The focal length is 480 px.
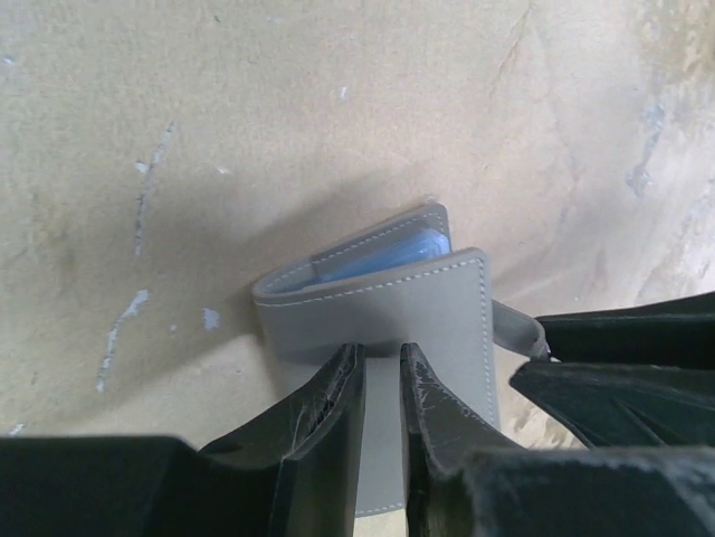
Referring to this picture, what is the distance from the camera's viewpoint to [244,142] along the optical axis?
0.140 metres

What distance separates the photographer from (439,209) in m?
0.190

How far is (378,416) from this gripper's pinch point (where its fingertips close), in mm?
30

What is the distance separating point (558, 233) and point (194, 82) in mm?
195

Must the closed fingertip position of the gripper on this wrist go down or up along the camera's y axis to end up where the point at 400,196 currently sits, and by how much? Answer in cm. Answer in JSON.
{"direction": "up", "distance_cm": 5.3}

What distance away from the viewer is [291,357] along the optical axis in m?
0.154

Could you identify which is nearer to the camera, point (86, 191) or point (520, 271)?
point (86, 191)

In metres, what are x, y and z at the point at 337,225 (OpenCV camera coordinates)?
(-0.006, -0.015, 0.167)

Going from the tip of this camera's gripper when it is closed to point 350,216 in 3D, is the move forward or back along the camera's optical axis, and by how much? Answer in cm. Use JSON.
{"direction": "forward", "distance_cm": 2.1}

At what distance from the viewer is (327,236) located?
0.543ft

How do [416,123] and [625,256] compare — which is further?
[625,256]

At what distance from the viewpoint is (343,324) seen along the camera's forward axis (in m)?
0.148

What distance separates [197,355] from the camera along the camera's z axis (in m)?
0.151

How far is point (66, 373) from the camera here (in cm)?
13.2

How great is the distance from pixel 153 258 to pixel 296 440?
0.080m

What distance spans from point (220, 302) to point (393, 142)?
0.260 ft

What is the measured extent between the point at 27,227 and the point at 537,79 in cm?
19.1

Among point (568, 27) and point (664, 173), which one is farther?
point (664, 173)

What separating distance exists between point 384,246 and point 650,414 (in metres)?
0.107

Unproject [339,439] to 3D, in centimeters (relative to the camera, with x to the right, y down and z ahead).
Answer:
(-0.3, 3.1, 8.8)

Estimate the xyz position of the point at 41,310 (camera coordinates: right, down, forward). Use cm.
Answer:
(-7.6, 1.0, 12.4)

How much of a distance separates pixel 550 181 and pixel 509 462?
0.225 meters

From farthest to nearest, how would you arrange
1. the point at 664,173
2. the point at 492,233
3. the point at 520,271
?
the point at 664,173 > the point at 520,271 > the point at 492,233

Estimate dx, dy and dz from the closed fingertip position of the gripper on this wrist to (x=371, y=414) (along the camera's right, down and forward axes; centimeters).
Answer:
(-0.3, 2.4, 1.7)

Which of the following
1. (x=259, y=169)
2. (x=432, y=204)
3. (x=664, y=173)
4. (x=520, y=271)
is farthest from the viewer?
(x=664, y=173)

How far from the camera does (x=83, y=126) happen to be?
118 mm

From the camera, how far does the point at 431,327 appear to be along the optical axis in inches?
6.03
